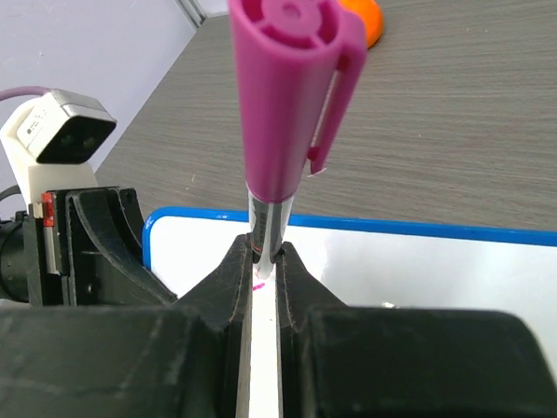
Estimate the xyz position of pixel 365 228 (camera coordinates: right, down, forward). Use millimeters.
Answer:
(42, 9, 180)

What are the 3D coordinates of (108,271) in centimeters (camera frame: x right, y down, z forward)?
(-10.5, 3.8, 22.3)

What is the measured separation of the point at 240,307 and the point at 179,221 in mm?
150

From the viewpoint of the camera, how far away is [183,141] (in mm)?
557

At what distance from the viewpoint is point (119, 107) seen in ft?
2.291

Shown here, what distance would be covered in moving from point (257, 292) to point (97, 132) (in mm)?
149

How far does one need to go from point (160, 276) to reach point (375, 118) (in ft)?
0.978

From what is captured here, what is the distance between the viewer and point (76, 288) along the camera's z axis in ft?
0.709

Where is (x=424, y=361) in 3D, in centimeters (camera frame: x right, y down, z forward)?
(1.3, 1.3, 3.2)

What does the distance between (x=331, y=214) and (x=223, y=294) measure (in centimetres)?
29.5

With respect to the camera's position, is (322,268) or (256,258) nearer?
(256,258)

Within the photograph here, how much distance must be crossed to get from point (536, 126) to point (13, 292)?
1.422ft

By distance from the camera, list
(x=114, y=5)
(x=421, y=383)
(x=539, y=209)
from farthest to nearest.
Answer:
(x=114, y=5) > (x=539, y=209) > (x=421, y=383)

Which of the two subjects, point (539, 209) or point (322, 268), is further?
point (539, 209)

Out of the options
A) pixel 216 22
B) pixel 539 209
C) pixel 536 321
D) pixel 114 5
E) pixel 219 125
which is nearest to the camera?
pixel 536 321

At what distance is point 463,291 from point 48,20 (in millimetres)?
706

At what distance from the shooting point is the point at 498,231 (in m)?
0.158

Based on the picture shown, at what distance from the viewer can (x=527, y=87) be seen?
34.9 centimetres

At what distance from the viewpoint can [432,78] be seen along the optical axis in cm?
40.6

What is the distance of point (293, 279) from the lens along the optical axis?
10.0 cm

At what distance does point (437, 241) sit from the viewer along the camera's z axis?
167 millimetres

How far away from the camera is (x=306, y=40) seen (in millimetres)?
50

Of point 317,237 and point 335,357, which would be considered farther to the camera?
point 317,237
